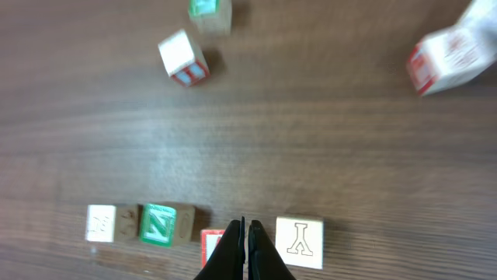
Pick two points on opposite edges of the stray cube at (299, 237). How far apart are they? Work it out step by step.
Actual span ≈ 2.9 cm
Edge pixels: (298, 265), (300, 219)
Apparent span = sqrt((300 - 298)^2 + (265 - 219)^2) = 46 px
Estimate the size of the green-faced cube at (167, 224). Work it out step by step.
Actual span ≈ 4.1 cm
Edge pixels: (141, 220), (192, 228)
Apparent span = sqrt((192 - 141)^2 + (228 - 220)^2) = 52 px
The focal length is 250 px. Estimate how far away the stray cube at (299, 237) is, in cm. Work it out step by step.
Depth = focal length * actual span / apparent span = 250 * 2.9 / 46 = 15.8 cm
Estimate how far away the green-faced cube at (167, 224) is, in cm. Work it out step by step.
Depth = focal length * actual span / apparent span = 250 * 4.1 / 52 = 19.7 cm
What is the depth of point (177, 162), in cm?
23.6
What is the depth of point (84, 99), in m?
0.290
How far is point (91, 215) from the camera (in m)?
0.219
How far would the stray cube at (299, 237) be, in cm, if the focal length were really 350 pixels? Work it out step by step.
Depth = focal length * actual span / apparent span = 350 * 2.9 / 46 = 22.1 cm
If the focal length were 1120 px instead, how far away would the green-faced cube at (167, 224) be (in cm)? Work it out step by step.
Depth = focal length * actual span / apparent span = 1120 * 4.1 / 52 = 88.3 cm
